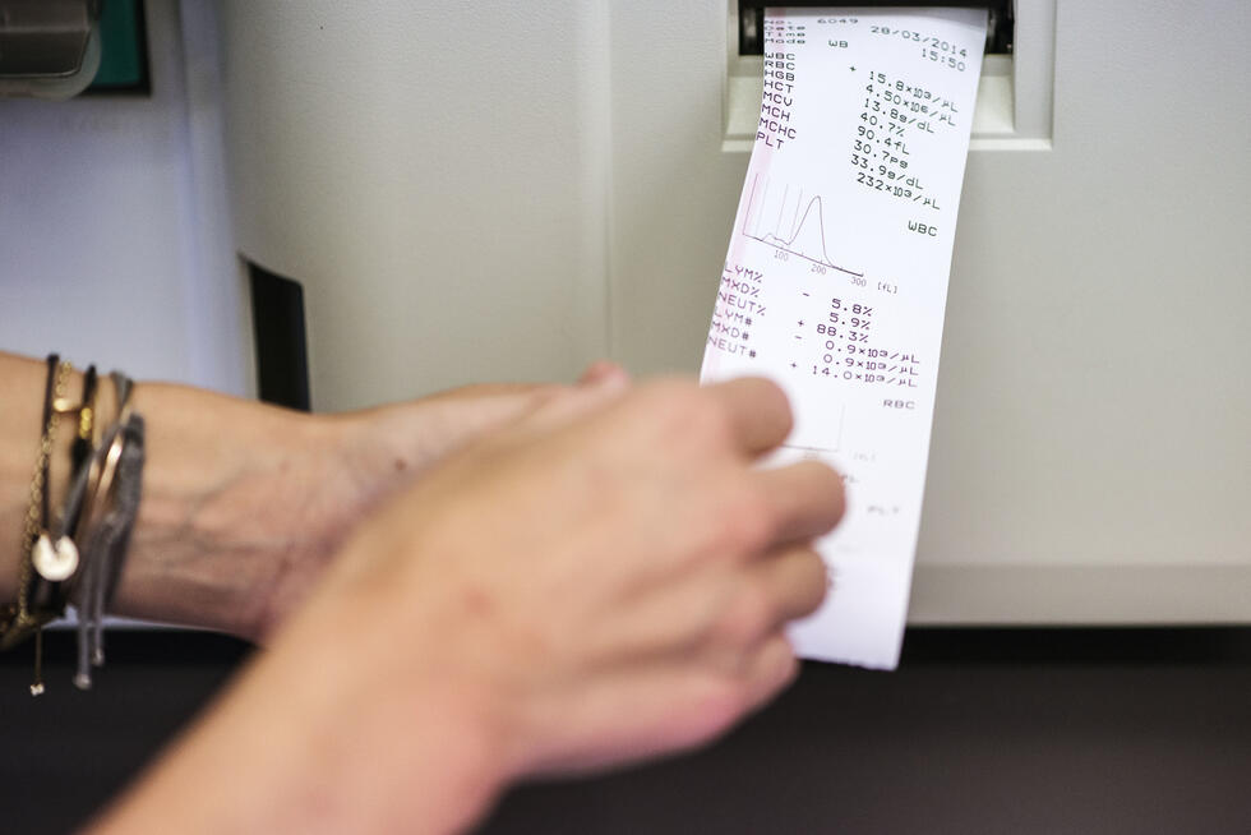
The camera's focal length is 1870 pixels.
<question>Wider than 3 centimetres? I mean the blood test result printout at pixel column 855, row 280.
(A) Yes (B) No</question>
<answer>(A) Yes</answer>
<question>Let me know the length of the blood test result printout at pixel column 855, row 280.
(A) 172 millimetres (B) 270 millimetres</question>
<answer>(A) 172 millimetres</answer>
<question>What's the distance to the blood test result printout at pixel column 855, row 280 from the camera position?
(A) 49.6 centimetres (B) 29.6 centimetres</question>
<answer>(A) 49.6 centimetres</answer>
